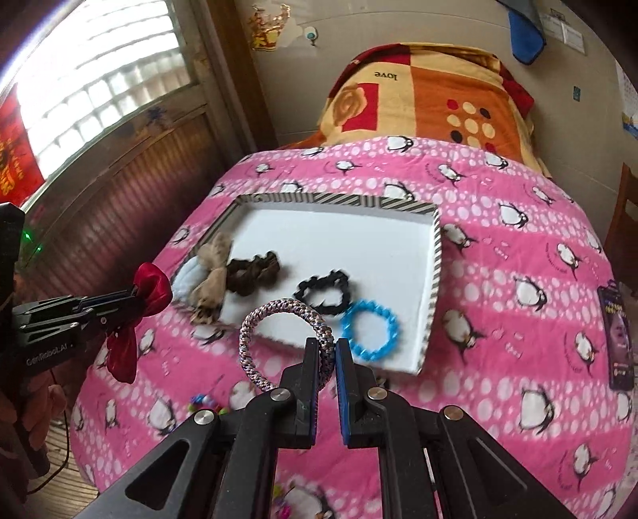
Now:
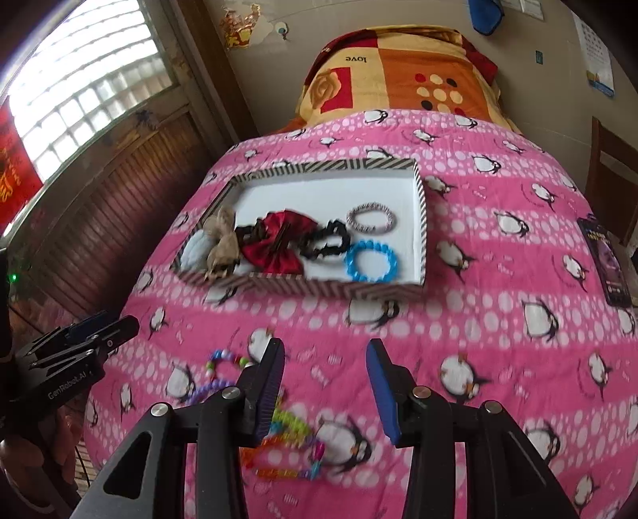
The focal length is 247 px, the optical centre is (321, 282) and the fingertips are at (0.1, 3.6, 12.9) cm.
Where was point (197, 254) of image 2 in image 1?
[186, 286]
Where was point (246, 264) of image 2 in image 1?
[236, 306]
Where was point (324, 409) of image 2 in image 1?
[297, 474]
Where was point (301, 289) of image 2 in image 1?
[291, 346]
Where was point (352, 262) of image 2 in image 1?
[349, 325]
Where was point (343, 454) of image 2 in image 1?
[308, 516]
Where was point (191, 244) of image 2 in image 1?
[184, 272]
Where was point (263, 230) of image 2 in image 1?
[258, 270]
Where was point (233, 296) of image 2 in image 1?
[221, 339]
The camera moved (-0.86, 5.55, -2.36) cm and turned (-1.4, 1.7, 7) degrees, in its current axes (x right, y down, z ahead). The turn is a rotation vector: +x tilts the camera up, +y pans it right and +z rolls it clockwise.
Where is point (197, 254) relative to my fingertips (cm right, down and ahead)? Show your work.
Match in image 1: (186, 286)
Lens distortion: too large to triangulate
Depth by eye ≈ 28.8 cm
Right of the camera ≈ -16.0 cm
Down from the camera ≈ -3.6 cm
Offset = (right, down, depth) - fingertips = (-16.0, -3.6, 28.8) - (0.1, 3.6, 12.9) = (-16.1, -7.2, 15.9) cm
Would the fingertips close on that exact spot? no
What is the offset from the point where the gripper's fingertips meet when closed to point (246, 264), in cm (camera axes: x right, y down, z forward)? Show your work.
Match in image 1: (236, 306)
Lens distortion: small
Without the rotation = (236, 306) rotated by (1.4, -1.7, -7) degrees = (231, 311)
Parallax in y = 311 - 264 = 47 px
Pixels from centre = 311 - 282 = 29 px
Depth = (focal length * move down - pixels from centre * move ahead) / parallax = (247 * 5.55 - 29 * (-2.36)) / 47 = (1370.85 - (-68.44)) / 47 = 1439.29 / 47 = 30.6 cm
Right of the camera ≈ -9.6 cm
Down from the camera ≈ -2.3 cm
Offset = (right, down, depth) - fingertips = (-9.6, -2.3, 30.6) - (0.1, 3.6, 12.9) = (-9.7, -5.9, 17.7) cm
Would the fingertips close on that exact spot? no
